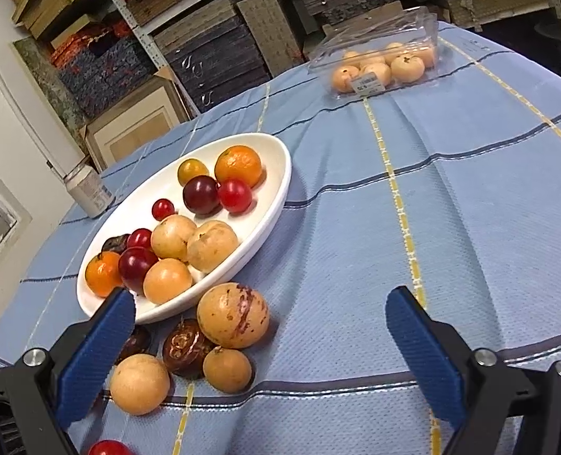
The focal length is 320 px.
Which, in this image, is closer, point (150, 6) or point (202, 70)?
point (150, 6)

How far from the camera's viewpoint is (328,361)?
17.1 cm

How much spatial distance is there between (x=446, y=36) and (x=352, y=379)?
0.506 meters

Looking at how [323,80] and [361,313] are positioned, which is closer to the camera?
[361,313]

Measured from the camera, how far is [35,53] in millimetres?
1186

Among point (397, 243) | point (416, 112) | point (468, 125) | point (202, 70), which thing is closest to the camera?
point (397, 243)

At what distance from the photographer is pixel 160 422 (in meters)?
0.181

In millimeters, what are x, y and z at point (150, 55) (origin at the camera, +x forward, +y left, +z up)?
(1239, 592, 789)

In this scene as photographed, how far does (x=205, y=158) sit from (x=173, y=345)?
0.855ft

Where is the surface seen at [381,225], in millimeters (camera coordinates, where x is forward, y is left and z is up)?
(224, -73, 1)

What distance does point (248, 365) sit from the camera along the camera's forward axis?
0.178 meters

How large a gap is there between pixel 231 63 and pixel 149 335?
1.331 metres

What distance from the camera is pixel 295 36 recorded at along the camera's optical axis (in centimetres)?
121.0

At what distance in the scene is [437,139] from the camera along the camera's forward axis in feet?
0.836

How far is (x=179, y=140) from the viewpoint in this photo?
597 millimetres

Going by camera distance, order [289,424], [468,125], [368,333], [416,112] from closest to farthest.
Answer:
[289,424]
[368,333]
[468,125]
[416,112]

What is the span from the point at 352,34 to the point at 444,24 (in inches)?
8.83

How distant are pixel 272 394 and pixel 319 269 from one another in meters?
0.090

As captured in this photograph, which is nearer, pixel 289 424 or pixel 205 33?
pixel 289 424

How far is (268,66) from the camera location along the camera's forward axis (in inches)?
51.05

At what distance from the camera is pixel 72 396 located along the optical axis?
62 millimetres

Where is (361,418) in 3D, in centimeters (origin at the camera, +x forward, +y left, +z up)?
(13.8, -4.2, -9.6)

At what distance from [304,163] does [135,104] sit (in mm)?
1312
